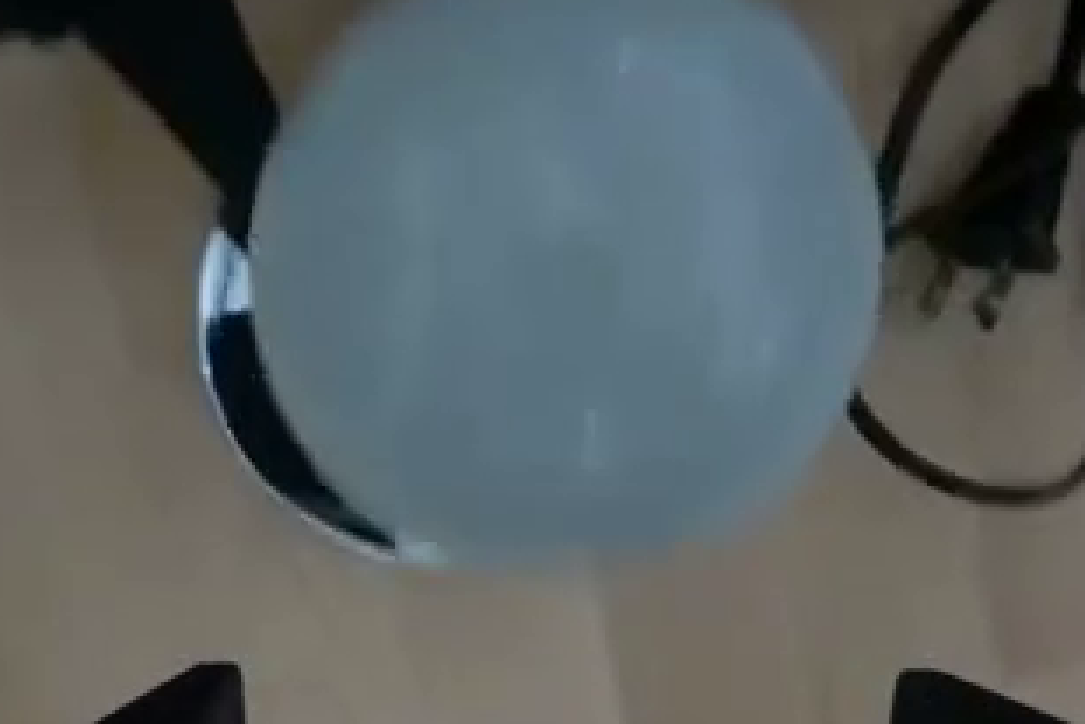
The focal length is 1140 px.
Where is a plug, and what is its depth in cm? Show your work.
Location: (992, 236)
Edges: (971, 180), (1054, 238)
Size in pixels = √((1054 - 971)² + (238 - 180)²) = 101 px
Physical size ≈ 2.2 cm
Distance = focal length · physical size / size in pixels = 1140 · 2.2 / 101 = 24.8 cm
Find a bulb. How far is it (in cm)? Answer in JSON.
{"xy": [565, 236], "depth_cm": 11.4}
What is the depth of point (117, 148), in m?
0.232
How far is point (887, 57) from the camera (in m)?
0.237
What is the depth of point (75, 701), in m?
0.257
